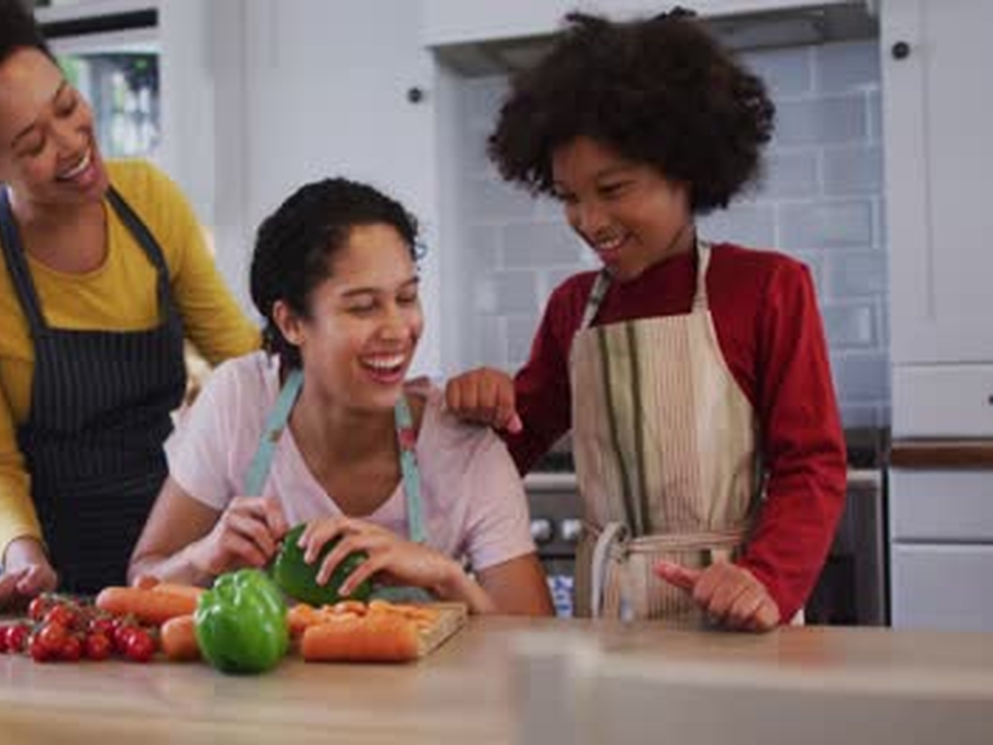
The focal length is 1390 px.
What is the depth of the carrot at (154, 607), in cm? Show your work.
Endpoints: (95, 604), (196, 604)
Real size ~ 9.5 cm
Size in the image = 196 - 95 = 101 px
Distance from the camera = focal length * real size / size in the image = 1390 * 9.5 / 101 = 130.7 cm
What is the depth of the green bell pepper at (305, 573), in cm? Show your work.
Endpoints: (273, 582), (372, 582)
Real size ~ 10.0 cm
Size in the image = 372 - 273 = 99 px
Distance from the camera = focal length * real size / size in the image = 1390 * 10.0 / 99 = 140.4 cm
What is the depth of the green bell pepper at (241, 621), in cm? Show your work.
Endpoints: (242, 568), (242, 674)
Real size ~ 8.5 cm
Size in the image = 674 - 568 = 106 px
Distance from the camera = focal length * real size / size in the image = 1390 * 8.5 / 106 = 111.5 cm
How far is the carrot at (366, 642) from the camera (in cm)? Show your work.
Endpoints: (298, 639), (420, 639)
Real size ~ 10.0 cm
Size in the image = 420 - 298 = 122 px
Distance from the camera = focal length * real size / size in the image = 1390 * 10.0 / 122 = 113.9 cm
